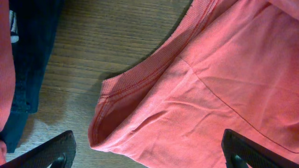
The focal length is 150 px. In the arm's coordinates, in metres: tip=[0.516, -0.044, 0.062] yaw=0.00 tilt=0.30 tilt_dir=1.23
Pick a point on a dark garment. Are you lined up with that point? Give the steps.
Dark garment: at (33, 51)
Going straight down, the gripper lands at: (142, 107)
Error right in the picture ≈ -0.087 m
Error up in the picture ≈ 0.054 m
Picture right, in the arm's axes = (cos(yaw), sin(yaw)) = (cos(0.00), sin(0.00)) = (1.000, 0.000)
Picture up, in the arm's axes = (-sin(yaw), cos(yaw)) = (0.000, 1.000)
Move = error right × picture right + error up × picture up = -0.087 × (1.000, 0.000) + 0.054 × (0.000, 1.000) = (-0.087, 0.054) m
New position = tip + move = (0.516, -0.044) + (-0.087, 0.054) = (0.429, 0.010) m
Length of the move = √((-0.087)² + 0.054²) = 0.102 m
Lined up (within 0.02 m)? 0.102 ≥ 0.02, so no
